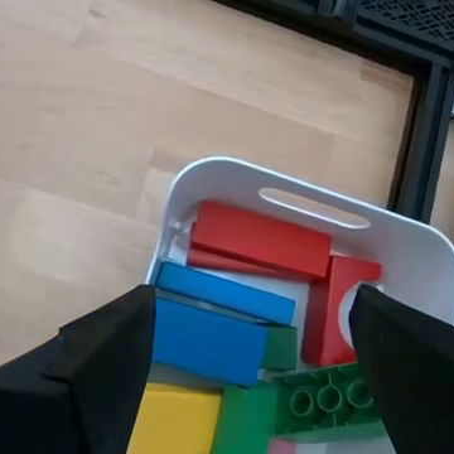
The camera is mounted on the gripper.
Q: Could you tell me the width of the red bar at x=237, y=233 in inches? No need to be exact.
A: 1 inch.
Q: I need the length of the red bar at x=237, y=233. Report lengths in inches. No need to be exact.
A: 3 inches.
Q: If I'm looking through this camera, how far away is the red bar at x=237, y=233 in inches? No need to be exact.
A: 9 inches.
